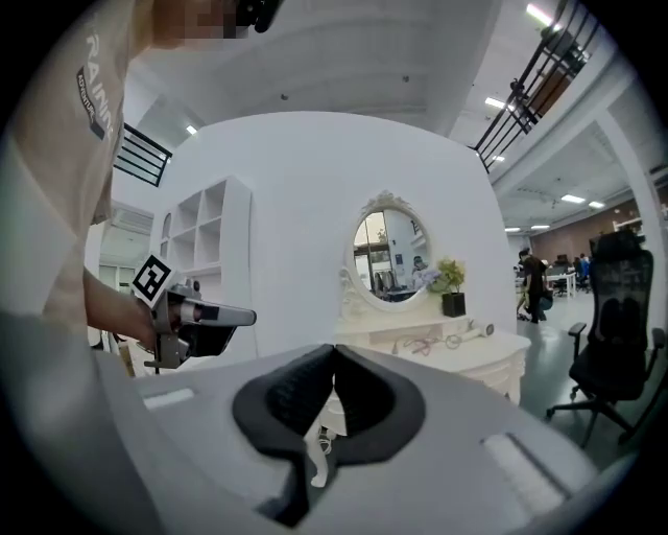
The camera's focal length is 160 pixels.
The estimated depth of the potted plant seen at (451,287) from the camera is 30 in.
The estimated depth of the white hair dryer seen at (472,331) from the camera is 23 in.
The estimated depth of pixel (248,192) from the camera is 45 in.
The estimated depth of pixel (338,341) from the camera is 31 in.
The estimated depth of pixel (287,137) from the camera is 46 in.
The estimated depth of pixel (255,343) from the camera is 40 in.
